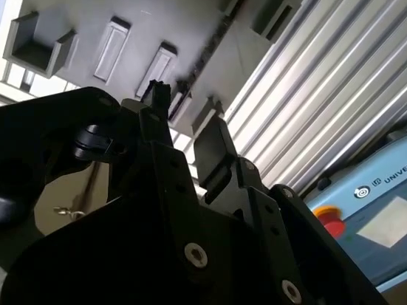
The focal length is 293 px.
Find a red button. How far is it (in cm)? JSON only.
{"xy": [333, 224], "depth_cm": 31.2}
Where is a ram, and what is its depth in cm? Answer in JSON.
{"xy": [209, 47], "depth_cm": 26.4}
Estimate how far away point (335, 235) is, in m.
0.320
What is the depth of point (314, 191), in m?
0.344
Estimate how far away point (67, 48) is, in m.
0.249
